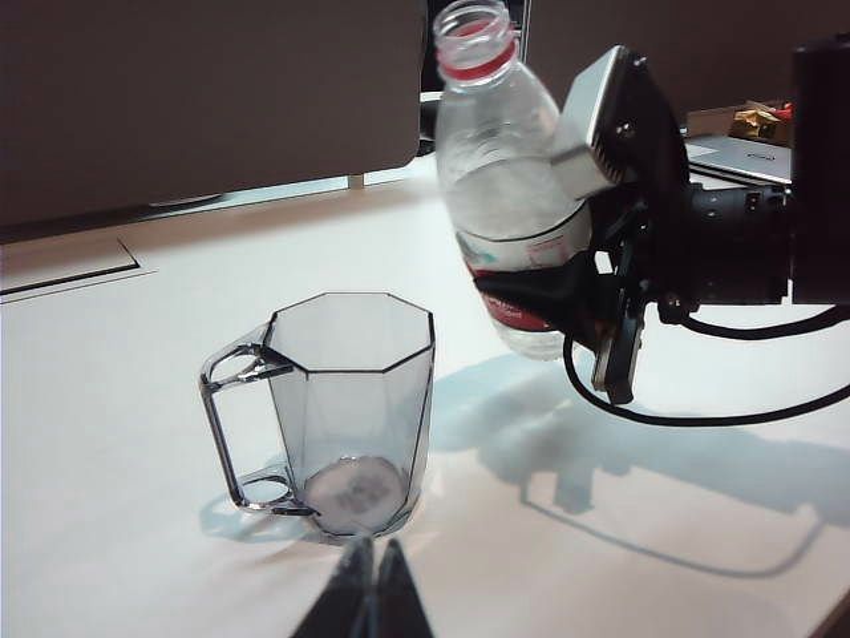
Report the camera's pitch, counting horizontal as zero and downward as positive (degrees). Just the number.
28

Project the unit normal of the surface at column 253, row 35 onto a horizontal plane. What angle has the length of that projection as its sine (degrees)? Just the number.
87

